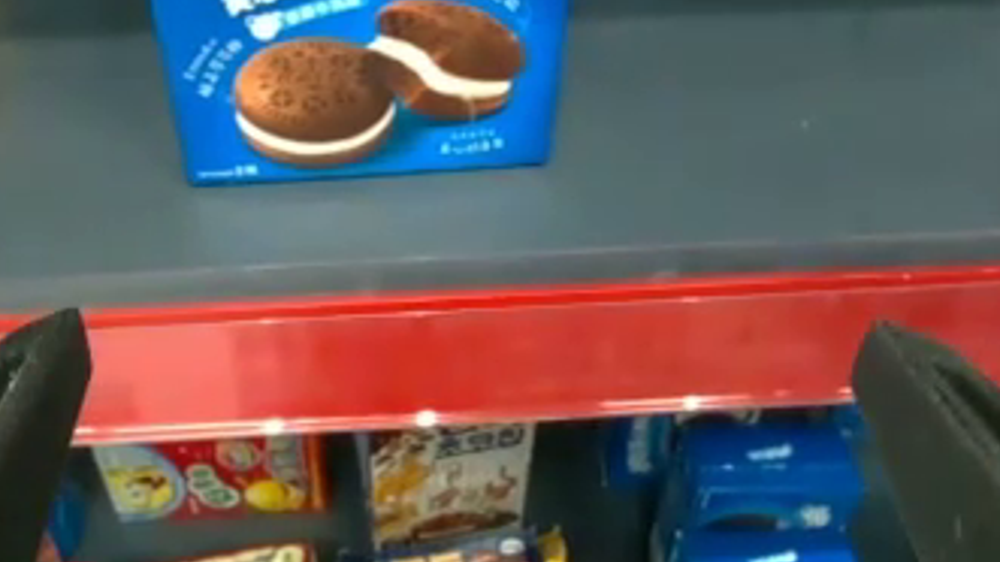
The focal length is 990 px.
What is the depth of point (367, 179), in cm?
27.9
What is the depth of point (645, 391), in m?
0.27
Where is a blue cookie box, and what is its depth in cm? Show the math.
Location: (354, 7)
Edge pixels: (155, 18), (566, 18)
Apparent size = 566 - 155 = 411 px
Physical size: about 10.1 cm
Depth = focal length * physical size / apparent size = 990 * 10.1 / 411 = 24.3 cm
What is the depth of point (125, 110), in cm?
30.2
